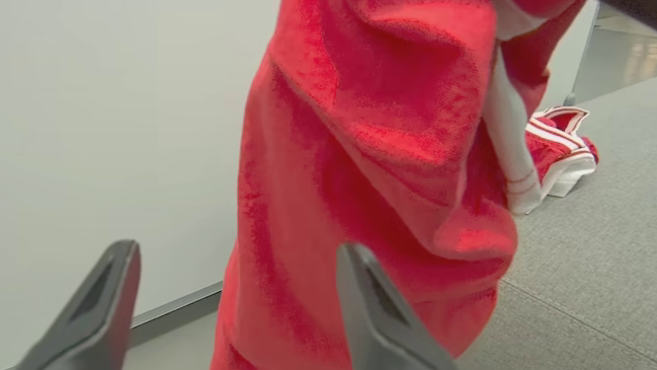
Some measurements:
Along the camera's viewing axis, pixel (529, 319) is 0.463 metres out.
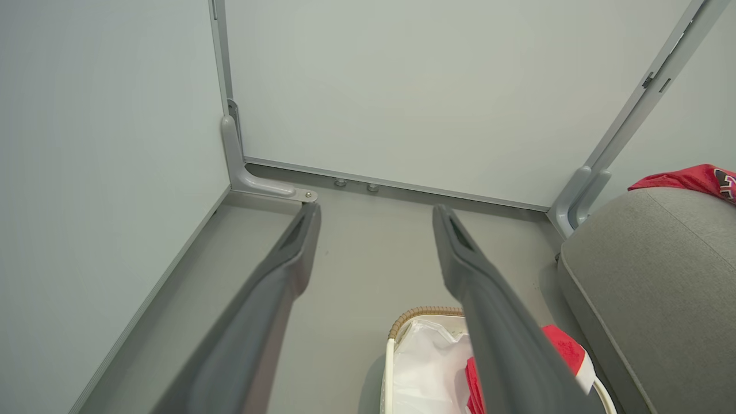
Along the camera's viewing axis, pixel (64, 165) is 0.270 metres out.
